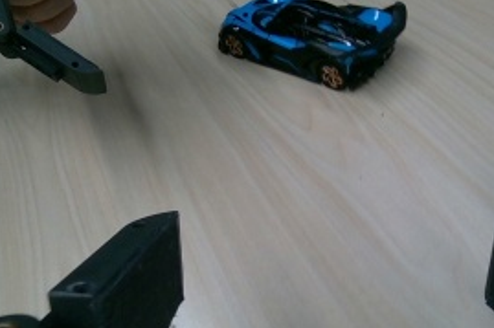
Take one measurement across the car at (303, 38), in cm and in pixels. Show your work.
Physical size: about 13.1 cm
Endpoints: (221, 28), (393, 49)
Size in the image = sqrt((393 - 221)^2 + (49 - 28)^2) = 173 px
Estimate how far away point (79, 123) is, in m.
0.296
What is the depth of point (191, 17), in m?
0.369
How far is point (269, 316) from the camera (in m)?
0.191
